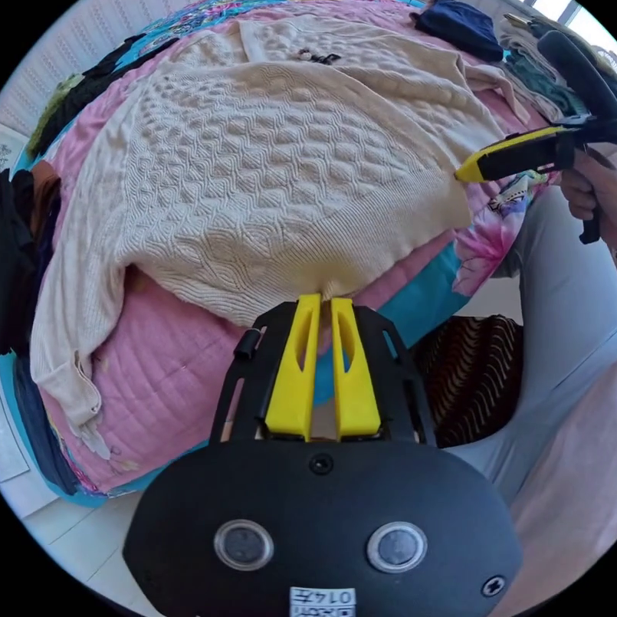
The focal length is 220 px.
How far does the camera sit from the surface at (380, 388)? Report lengths in centimetres. A rough figure will do. Reply in plain English.
From the lens, the surface at (380, 388) is about 7 cm away.
Estimate the camera's range to the surface at (297, 425). Report lengths in centimetres. A rough figure will do. Reply in plain English.
Looking through the camera, the surface at (297, 425) is about 6 cm away.
Are the camera and the surface at (260, 415) less than 10 cm apart? Write 1 for yes and 0 for no.
1
Work out how far the surface at (205, 413) is from the camera's viewpoint. Report lengths in centimetres. A rough figure will do. Reply in plain English.
The surface at (205, 413) sits 19 cm from the camera.
What's the distance to the surface at (500, 353) from the camera position? Report lengths in centimetres. A rough figure will do. Reply in plain English.
The distance from the camera to the surface at (500, 353) is 24 cm.
How far is the surface at (345, 397) from me, looking through this camera? Report lengths in centimetres. A rough figure will do. Reply in plain English.
In this image, the depth of the surface at (345, 397) is roughly 7 cm.
